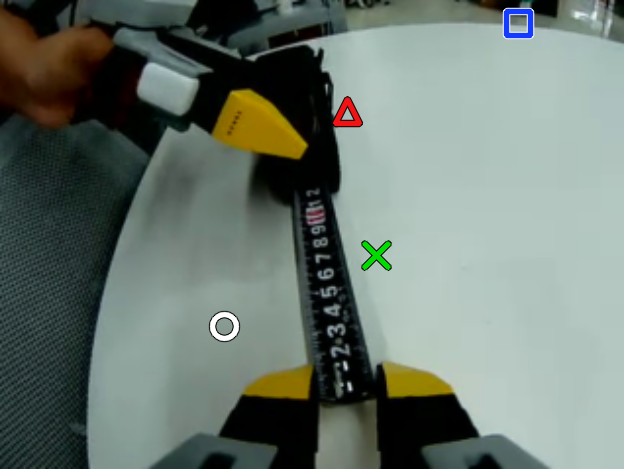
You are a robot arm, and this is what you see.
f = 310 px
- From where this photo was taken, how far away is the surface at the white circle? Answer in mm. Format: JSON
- {"estimate_mm": 162}
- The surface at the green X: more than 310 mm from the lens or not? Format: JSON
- {"estimate": false}
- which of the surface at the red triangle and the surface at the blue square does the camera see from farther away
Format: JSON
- {"estimate": "surface at the blue square"}
